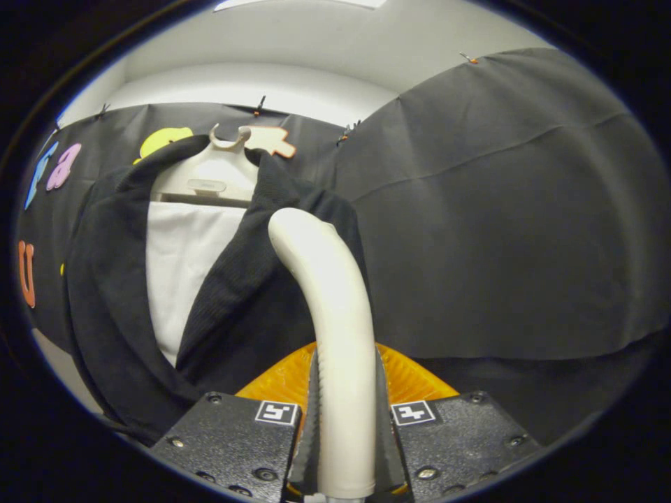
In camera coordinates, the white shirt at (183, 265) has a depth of eighteen centimetres.
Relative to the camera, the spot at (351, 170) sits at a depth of sixty-four centimetres.
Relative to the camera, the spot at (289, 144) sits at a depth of sixty-four centimetres.
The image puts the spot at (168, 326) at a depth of fifteen centimetres.
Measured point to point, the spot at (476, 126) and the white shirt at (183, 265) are fifty centimetres apart.
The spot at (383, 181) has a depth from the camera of fifty centimetres.
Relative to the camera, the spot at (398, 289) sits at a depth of forty-one centimetres.
